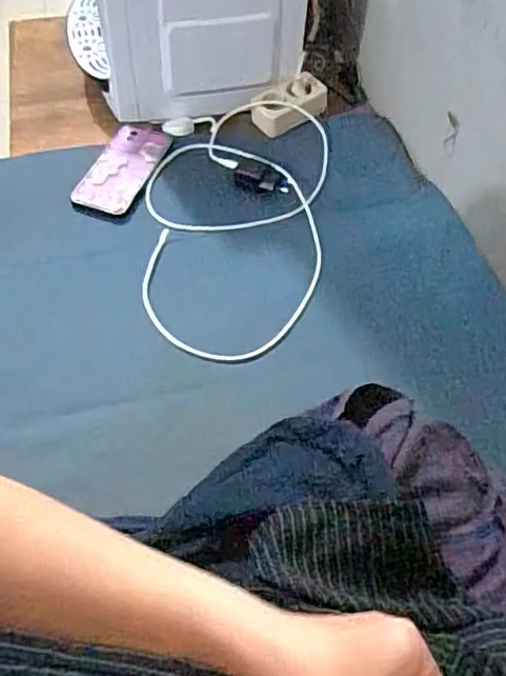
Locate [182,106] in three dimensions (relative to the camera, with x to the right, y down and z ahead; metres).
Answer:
(-0.108, -0.351, 0.932)

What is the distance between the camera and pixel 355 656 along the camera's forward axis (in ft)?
1.167

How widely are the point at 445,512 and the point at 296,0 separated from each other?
2.155 ft

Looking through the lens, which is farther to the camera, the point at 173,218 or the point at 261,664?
the point at 173,218

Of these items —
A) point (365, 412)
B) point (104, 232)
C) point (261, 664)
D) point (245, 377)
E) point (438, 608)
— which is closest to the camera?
point (261, 664)

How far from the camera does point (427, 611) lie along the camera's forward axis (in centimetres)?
48.0

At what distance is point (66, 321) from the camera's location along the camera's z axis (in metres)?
0.675

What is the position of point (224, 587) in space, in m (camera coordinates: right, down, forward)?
(-0.016, 0.138, 0.369)

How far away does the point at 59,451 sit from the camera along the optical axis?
60.8 centimetres

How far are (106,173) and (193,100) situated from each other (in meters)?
0.200

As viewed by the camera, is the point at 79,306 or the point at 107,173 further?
the point at 107,173

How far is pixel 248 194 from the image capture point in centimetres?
81.9

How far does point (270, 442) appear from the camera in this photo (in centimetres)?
57.8

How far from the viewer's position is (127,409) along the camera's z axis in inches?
24.77

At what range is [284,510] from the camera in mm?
518

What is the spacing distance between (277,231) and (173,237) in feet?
0.431

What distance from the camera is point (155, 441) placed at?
2.034 feet

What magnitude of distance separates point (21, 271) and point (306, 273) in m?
0.331

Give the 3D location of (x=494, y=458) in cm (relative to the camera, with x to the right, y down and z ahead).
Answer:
(21.8, 10.7, 58.7)

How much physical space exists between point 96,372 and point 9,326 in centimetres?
10.6

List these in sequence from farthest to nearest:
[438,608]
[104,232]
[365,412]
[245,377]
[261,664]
[104,232]
[245,377]
[365,412]
[438,608]
[261,664]

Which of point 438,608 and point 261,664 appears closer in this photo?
point 261,664

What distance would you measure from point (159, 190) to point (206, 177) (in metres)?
0.066
